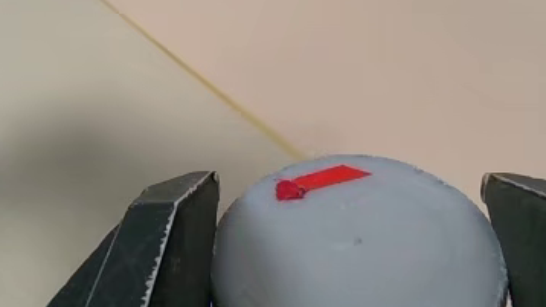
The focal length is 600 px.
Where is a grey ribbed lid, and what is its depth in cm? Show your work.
Pixel: (360, 289)
Edges: (212, 286), (505, 286)
Size in the image = 505 - 212 = 293 px
True size ≈ 4.1 cm
Depth = focal length × true size / size in the image = 600 × 4.1 / 293 = 8.4 cm
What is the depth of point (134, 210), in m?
0.076
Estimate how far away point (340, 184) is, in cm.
10.0
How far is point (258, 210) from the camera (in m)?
0.096
